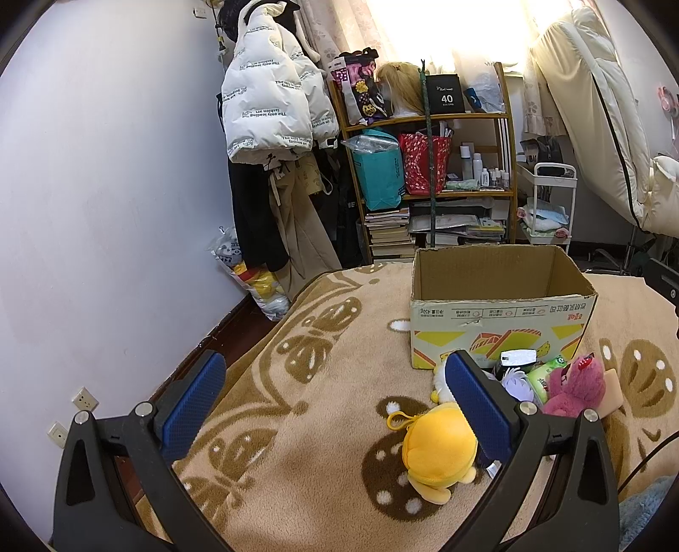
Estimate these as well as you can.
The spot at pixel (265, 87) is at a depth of 25 inches.
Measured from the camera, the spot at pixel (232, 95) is 25 inches away.
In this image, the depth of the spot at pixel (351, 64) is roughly 29 inches.
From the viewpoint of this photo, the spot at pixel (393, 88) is 33 inches away.
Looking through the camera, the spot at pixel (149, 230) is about 32 inches away.
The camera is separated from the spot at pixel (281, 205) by 40 inches.
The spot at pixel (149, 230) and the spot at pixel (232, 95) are 23 inches apart.
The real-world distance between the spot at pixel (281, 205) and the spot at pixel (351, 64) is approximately 25 inches.
